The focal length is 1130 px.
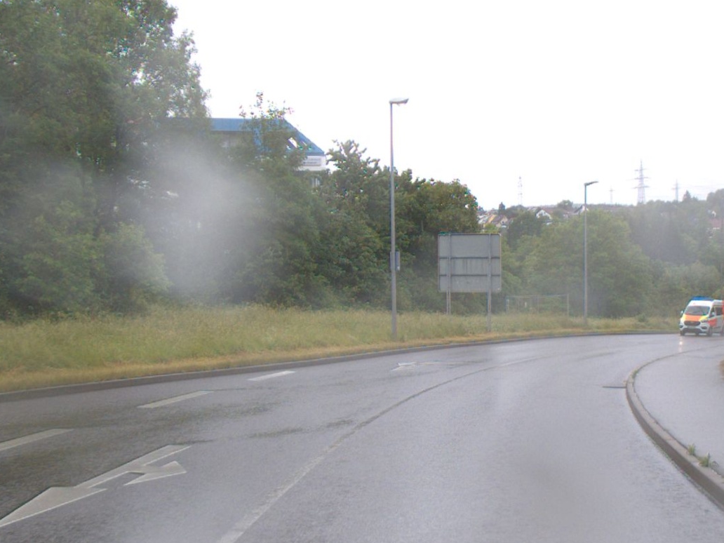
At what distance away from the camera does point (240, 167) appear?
2482 inches

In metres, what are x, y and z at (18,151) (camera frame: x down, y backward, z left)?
(-3.08, -31.16, 9.24)

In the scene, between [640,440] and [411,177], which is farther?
[411,177]

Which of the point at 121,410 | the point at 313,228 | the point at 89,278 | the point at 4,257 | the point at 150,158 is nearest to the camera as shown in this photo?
the point at 121,410

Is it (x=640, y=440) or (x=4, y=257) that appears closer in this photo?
(x=640, y=440)

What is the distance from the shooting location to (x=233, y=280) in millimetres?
59607

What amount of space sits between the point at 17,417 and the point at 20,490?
570cm

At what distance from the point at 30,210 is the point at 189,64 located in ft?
78.6

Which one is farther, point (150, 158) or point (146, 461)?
point (150, 158)

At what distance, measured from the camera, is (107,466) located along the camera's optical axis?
1090 cm

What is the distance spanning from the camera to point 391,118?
126ft

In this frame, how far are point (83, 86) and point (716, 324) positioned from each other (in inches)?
2032

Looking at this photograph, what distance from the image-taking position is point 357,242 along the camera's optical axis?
225 ft

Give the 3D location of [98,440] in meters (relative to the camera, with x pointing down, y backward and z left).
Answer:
(1.77, -12.56, 2.89)

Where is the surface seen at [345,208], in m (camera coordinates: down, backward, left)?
(-3.76, -71.82, 1.04)

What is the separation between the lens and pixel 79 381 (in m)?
18.9

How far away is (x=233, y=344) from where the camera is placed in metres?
26.8

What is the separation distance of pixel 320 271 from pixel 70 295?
34553 millimetres

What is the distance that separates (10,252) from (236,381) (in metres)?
10.8

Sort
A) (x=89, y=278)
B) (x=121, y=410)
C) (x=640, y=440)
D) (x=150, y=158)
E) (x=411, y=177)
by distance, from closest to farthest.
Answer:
(x=640, y=440) → (x=121, y=410) → (x=89, y=278) → (x=150, y=158) → (x=411, y=177)

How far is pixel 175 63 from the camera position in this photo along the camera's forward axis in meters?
50.4

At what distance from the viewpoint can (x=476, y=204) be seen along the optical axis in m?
78.6

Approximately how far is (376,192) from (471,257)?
2174cm
